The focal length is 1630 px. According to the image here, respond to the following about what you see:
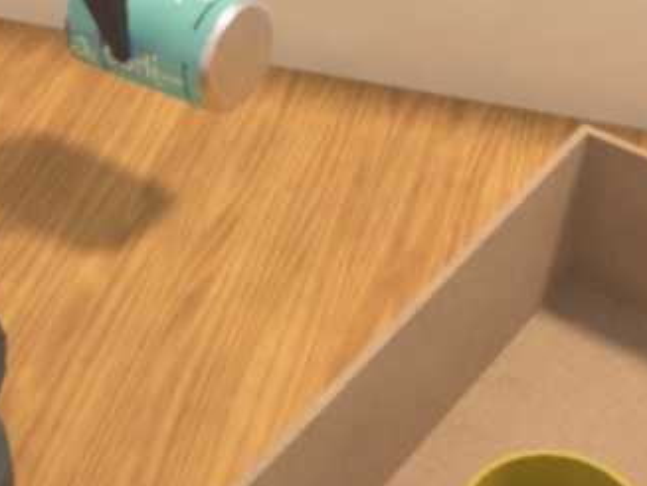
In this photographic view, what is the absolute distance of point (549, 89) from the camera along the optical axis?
113.7 centimetres

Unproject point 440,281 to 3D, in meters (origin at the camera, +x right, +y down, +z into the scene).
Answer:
(0.061, 0.020, 0.845)

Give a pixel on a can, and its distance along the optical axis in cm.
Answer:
[181,38], 95.0 cm

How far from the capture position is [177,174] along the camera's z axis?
1095 mm

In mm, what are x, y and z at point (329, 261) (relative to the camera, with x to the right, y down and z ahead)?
(4, 12, 1032)

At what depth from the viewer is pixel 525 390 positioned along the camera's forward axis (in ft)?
3.109

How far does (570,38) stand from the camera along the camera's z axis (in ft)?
3.622

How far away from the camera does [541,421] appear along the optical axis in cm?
93.0

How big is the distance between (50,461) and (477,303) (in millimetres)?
252

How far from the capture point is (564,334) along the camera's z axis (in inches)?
38.64

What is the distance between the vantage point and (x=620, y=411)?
93.6 cm

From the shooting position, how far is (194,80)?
0.952 metres
